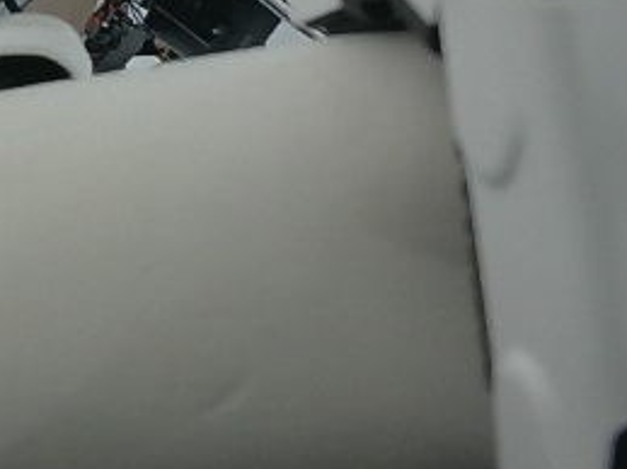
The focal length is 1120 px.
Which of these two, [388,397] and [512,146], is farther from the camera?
[388,397]

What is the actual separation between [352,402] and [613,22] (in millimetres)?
41

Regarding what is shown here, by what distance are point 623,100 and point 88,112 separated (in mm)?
57

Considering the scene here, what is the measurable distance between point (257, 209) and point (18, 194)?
0.078ft

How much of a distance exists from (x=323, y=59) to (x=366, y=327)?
0.027 metres

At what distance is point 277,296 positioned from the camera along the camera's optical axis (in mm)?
100

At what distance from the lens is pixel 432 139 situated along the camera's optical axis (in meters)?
0.102

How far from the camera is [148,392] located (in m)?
0.100

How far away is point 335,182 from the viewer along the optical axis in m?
0.102

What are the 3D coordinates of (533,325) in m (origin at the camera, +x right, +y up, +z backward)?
(0.015, -0.006, -0.078)

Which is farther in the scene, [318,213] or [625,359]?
[318,213]

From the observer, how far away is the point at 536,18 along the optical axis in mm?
75

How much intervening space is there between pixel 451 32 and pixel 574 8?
1.0 cm

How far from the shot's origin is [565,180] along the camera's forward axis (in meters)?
0.075

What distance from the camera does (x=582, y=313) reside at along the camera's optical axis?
74 millimetres

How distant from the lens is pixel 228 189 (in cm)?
10.3

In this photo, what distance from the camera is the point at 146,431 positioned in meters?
0.100

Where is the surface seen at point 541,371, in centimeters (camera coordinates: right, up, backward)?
(1.5, -0.9, -7.7)

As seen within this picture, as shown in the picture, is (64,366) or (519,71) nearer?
(519,71)

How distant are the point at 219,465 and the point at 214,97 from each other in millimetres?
35

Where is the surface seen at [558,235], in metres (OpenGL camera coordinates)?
(0.016, 0.000, -0.076)
